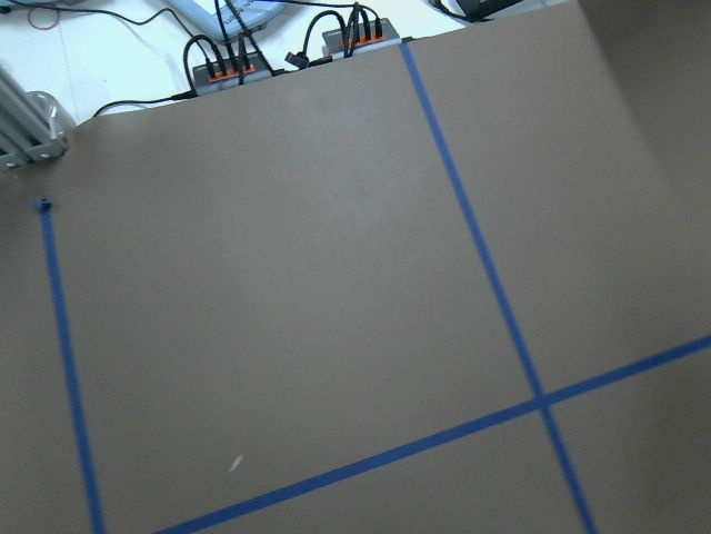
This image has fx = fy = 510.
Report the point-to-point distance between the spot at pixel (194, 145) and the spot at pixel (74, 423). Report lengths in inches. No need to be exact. 11 inches.
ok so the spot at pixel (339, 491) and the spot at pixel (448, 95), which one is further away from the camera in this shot The spot at pixel (448, 95).
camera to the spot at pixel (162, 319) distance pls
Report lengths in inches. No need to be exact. 19 inches.
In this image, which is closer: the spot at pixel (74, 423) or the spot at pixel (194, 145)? The spot at pixel (74, 423).
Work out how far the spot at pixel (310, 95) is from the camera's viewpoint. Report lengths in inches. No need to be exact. 22 inches.
